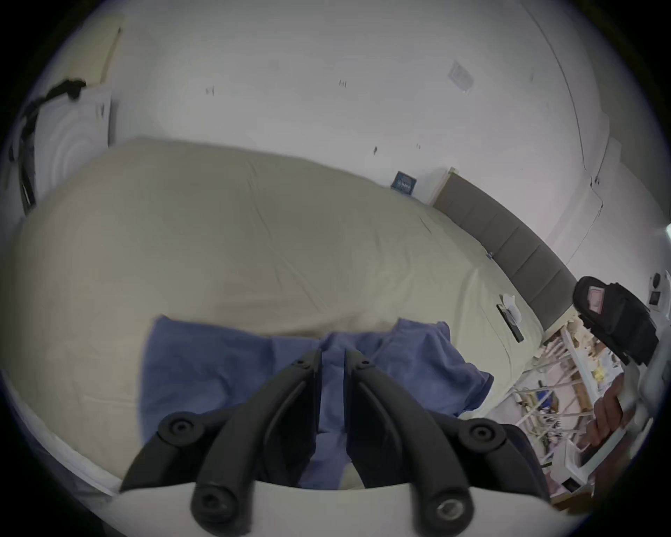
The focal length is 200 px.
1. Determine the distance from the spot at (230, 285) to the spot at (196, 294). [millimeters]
47
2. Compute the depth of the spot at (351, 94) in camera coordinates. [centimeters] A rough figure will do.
77
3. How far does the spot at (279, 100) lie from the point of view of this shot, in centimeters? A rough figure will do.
71
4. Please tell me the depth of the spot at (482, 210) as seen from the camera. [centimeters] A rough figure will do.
93
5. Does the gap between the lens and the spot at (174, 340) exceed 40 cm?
no
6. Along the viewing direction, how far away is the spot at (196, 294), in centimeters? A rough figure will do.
21
